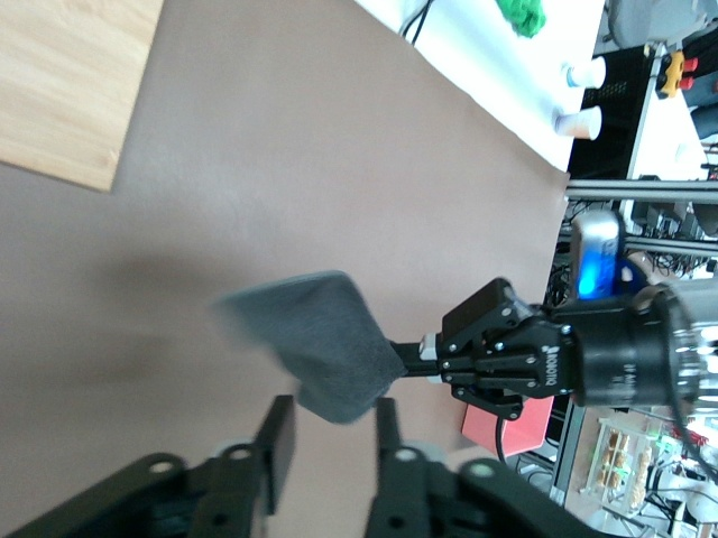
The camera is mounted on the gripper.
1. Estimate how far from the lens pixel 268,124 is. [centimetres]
The camera is 54.2 centimetres from pixel 268,124.
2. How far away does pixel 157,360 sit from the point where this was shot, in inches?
Close to 19.3 inches.
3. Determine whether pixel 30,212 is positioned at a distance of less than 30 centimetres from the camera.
No
